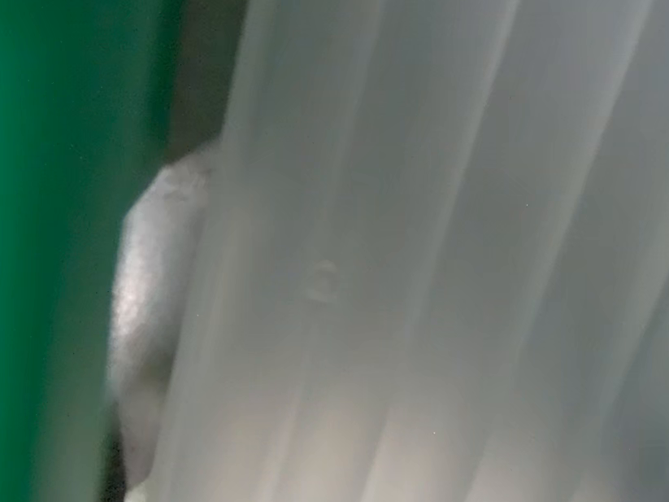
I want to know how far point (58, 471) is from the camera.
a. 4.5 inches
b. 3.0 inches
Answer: b
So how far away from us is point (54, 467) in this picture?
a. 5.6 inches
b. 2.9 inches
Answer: b
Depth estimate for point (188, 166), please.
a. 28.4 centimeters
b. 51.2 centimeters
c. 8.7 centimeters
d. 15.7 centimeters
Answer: c
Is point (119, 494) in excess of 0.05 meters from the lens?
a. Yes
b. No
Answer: a
